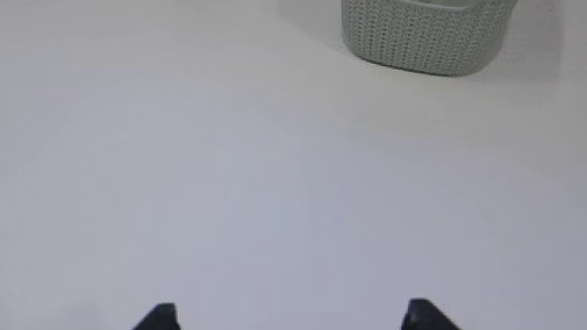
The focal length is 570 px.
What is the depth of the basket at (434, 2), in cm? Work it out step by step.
Physical size ≈ 13.8 cm
Edge pixels: (342, 8), (514, 8)
Size in pixels = 514 - 342 = 172 px
Depth = focal length * physical size / size in pixels = 570 * 13.8 / 172 = 45.7 cm
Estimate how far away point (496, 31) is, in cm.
47.4
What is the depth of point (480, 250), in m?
0.395
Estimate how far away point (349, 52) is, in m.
0.531
